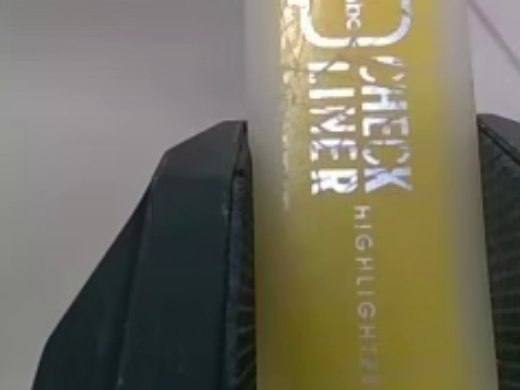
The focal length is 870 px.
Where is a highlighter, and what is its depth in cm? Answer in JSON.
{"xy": [352, 139], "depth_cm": 8.6}
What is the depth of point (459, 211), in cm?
8.4
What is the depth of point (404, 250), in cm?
8.3
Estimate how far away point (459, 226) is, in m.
0.084
